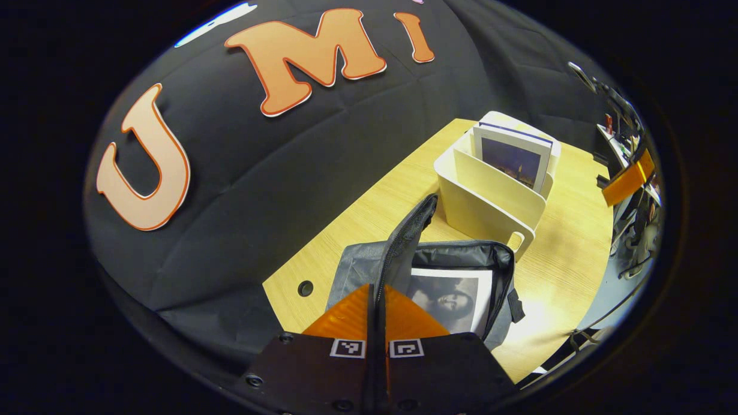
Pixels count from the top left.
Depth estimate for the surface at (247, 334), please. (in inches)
~18.5 inches
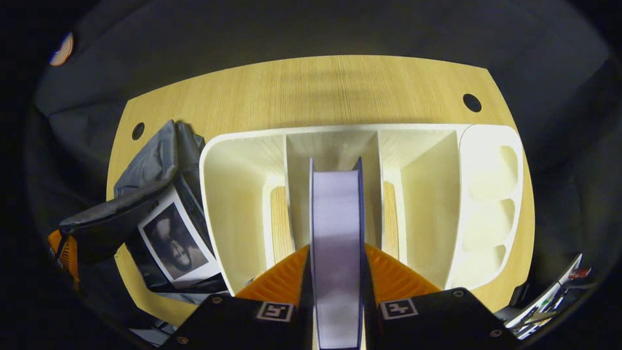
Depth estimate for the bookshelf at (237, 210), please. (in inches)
~10.4 inches
